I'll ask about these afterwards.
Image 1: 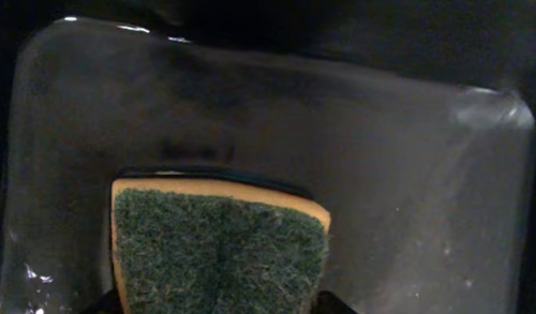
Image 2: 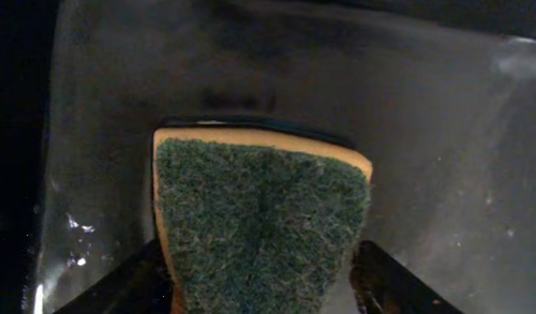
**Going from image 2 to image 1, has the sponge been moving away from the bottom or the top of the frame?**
the top

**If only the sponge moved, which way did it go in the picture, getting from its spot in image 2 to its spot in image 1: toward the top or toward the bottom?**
toward the bottom

